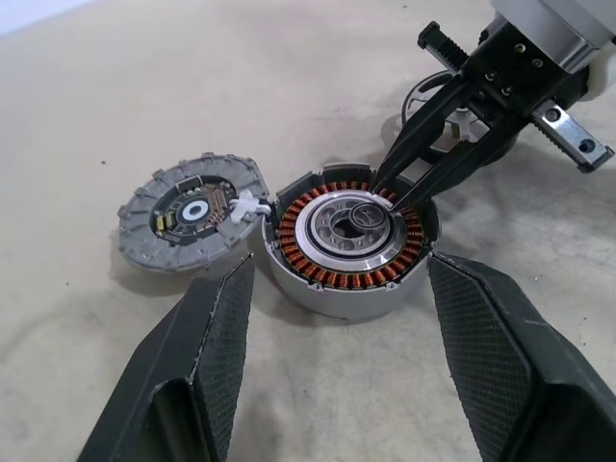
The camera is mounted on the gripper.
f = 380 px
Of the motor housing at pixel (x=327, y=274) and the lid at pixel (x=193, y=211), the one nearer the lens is the motor housing.
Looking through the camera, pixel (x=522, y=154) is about 27.0 cm away.
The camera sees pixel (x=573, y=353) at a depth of 6.3 cm.
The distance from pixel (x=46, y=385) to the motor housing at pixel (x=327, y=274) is 14.6 cm.
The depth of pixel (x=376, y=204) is 21.0 cm.
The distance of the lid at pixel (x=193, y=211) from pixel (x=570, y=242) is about 22.1 cm.
